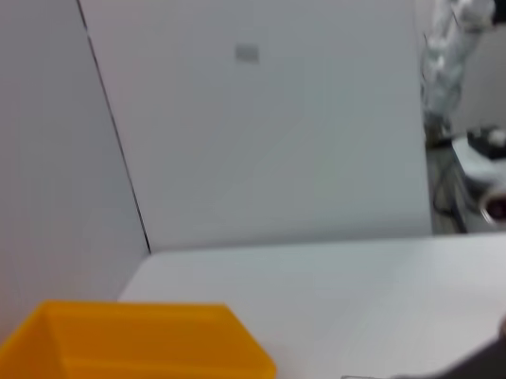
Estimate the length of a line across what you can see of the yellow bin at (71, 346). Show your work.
Actual size ≈ 21.6 cm
Edge pixels: (1, 345), (258, 345)
Size in the image = 258 − 1 = 257 px
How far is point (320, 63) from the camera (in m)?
0.709
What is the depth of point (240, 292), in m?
0.714
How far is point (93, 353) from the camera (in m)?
0.536
